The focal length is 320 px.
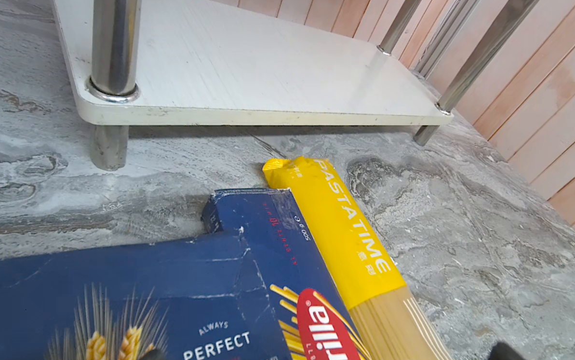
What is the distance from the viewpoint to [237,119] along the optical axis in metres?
0.283

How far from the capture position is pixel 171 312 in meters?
0.149

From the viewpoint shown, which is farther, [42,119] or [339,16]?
[339,16]

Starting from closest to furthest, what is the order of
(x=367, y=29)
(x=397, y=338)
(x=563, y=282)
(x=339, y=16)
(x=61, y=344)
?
(x=61, y=344)
(x=397, y=338)
(x=563, y=282)
(x=339, y=16)
(x=367, y=29)

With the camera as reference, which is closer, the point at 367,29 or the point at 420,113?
the point at 420,113

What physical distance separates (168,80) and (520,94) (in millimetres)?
782

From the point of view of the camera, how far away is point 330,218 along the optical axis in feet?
0.949

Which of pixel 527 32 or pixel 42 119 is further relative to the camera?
pixel 527 32

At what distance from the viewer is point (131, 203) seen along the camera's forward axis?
0.260m

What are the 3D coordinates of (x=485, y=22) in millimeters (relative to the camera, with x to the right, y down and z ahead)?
(490, -363, 742)

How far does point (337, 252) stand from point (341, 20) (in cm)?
56.0

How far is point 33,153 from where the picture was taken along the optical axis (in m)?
0.259

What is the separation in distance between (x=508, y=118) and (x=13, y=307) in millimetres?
886

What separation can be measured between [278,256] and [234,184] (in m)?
0.107

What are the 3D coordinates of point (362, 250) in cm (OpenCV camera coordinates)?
(6.6, 5.8, 27.7)

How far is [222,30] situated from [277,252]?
25.0cm

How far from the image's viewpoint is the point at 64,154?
0.267 metres

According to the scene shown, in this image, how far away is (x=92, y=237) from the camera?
233 mm

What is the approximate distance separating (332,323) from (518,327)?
28.4 centimetres

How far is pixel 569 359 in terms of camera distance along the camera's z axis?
32.7 cm

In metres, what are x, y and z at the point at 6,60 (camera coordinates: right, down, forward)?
(-0.239, -0.097, 0.310)

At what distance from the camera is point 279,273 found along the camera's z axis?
0.709ft

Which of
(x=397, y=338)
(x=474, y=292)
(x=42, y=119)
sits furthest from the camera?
(x=474, y=292)
